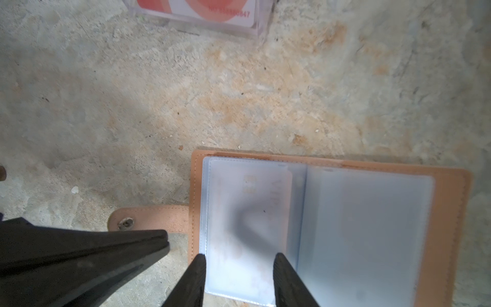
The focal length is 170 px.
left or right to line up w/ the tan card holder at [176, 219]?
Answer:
left
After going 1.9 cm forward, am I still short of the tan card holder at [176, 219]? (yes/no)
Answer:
yes
